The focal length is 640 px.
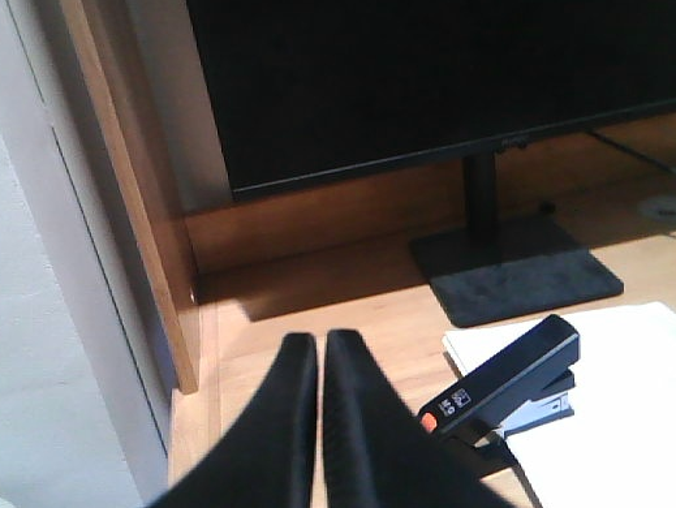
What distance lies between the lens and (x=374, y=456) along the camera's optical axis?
78 millimetres

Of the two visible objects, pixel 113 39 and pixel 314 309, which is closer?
pixel 113 39

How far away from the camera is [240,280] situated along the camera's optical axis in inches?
29.95

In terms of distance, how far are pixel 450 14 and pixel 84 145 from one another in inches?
15.28

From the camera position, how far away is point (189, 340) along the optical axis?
60.1 cm

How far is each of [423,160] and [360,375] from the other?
52.4cm

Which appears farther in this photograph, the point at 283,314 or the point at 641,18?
the point at 283,314

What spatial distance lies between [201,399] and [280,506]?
52.9 cm

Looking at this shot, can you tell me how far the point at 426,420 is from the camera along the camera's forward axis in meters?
0.459

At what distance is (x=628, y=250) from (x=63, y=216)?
1.797ft

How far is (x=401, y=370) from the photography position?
0.564 meters

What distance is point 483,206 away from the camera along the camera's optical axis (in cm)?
72.9

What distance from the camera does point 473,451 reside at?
47.6cm

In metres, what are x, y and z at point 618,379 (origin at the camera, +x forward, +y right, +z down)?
(0.507, 0.213, 0.095)

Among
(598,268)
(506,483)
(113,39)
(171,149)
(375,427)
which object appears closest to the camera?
(375,427)

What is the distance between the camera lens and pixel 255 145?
578mm

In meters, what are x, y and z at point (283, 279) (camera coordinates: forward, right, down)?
(0.743, -0.064, 0.029)

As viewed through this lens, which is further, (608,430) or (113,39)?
(113,39)

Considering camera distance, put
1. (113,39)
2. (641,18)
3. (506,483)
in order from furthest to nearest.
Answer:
1. (641,18)
2. (113,39)
3. (506,483)

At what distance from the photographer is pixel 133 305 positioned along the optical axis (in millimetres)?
728

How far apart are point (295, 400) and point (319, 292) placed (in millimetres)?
614

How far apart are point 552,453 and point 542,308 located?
179 millimetres

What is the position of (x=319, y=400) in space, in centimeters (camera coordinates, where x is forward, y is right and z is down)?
(10.2, -0.3, 2.3)
